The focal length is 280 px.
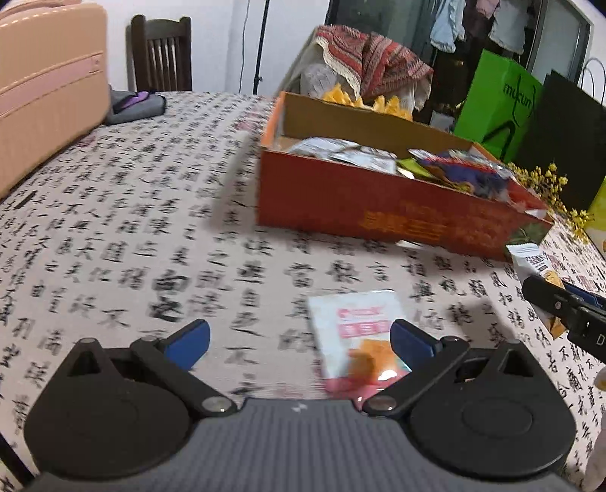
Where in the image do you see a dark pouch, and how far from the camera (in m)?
(136, 108), 0.417 m

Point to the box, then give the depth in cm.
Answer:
(378, 212), 23.0 cm

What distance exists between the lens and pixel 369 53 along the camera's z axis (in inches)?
35.61

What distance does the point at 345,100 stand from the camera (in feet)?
1.690

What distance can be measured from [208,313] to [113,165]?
251 mm

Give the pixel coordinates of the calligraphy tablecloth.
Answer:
[132, 227]

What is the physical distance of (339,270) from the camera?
222 mm

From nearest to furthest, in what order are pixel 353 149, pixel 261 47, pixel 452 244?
pixel 452 244
pixel 353 149
pixel 261 47

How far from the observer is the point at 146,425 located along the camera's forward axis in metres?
0.046

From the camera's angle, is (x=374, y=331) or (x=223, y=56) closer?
(x=374, y=331)

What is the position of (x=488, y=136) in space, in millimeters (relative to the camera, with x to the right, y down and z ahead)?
(426, -263, 500)

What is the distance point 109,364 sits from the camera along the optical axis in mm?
66

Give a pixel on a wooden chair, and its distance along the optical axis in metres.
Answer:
[161, 53], 0.688 metres

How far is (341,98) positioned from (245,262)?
1.456 ft

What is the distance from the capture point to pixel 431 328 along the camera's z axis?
192 millimetres

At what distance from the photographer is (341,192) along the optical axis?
0.217 m

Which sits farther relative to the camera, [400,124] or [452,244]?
[400,124]

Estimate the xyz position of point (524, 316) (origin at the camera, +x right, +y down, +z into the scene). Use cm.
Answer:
(22.5, 6.5, 21.4)

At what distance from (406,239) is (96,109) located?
0.504 m

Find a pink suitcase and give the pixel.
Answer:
(45, 95)

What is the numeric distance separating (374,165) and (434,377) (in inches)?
8.80

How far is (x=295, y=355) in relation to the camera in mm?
163
